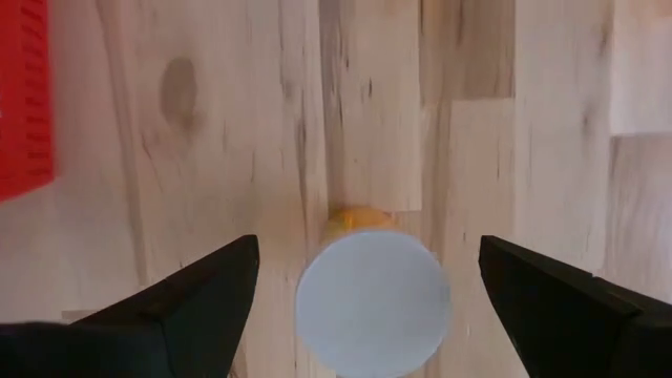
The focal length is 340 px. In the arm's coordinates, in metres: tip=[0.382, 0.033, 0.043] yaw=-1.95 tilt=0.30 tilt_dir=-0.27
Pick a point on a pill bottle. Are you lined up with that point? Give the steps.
Pill bottle: at (373, 300)
Where the gripper would land: (375, 247)
Offset right in the picture: about -0.002 m
Offset up in the picture: about -0.012 m
Picture right, in the arm's axes = (cos(yaw), sin(yaw)) = (cos(-1.95), sin(-1.95)) = (-0.370, -0.929)
Picture up, in the arm's axes = (-sin(yaw), cos(yaw)) = (0.929, -0.370)
Move = offset right * picture right + offset up * picture up = -0.002 * (-0.370, -0.929) + (-0.012) * (0.929, -0.370) = (-0.010, 0.006) m
Goal = tip + move = (0.382, 0.033) + (-0.010, 0.006) = (0.372, 0.039) m
Distance to move = sqrt((-0.010)^2 + 0.006^2) = 0.012 m
Lined up (within 0.02 m)? 0.012 < 0.02, so yes
